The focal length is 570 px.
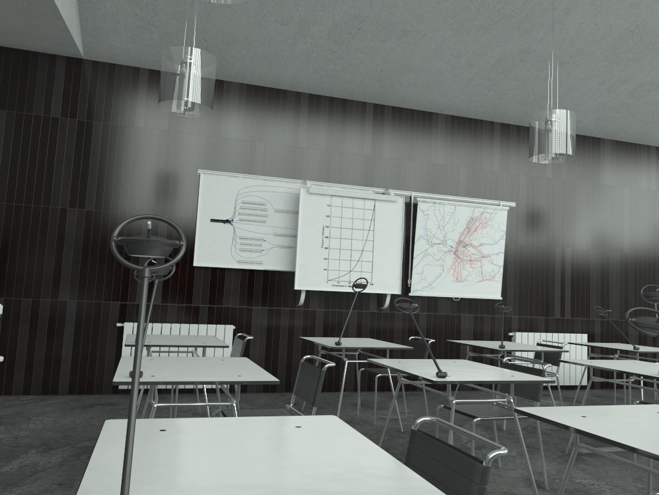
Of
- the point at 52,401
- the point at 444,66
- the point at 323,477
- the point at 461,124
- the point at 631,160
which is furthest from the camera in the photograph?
the point at 631,160

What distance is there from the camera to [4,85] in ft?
17.8

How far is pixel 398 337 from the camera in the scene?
6.41 meters

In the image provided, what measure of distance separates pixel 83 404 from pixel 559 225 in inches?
226

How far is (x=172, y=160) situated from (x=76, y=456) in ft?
10.4

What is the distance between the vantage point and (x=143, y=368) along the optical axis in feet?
8.92

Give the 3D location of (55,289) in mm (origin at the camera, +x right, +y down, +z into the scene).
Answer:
(-2583, 397, 5371)

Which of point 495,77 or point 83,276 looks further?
point 495,77

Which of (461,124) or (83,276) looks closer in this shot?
(83,276)

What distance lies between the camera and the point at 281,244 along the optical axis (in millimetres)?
6034

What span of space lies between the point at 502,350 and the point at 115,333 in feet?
11.8

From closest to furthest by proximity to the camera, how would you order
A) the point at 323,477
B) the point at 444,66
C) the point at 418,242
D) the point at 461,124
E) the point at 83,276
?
the point at 323,477
the point at 83,276
the point at 444,66
the point at 418,242
the point at 461,124

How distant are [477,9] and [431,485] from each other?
506 cm

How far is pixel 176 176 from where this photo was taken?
19.0ft

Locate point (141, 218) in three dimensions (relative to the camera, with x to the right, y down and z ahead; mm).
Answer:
(-401, -62, 1215)

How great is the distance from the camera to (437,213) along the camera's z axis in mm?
6501

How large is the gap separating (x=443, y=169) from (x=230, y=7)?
3.03 metres

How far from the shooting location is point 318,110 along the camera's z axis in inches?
251

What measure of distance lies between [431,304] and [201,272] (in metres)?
2.62

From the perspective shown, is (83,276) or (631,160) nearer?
(83,276)

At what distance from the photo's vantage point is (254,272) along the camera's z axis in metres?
5.96

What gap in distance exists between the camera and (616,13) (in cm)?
544

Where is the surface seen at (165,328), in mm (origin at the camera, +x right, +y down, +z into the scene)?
(-1605, 789, 5572)
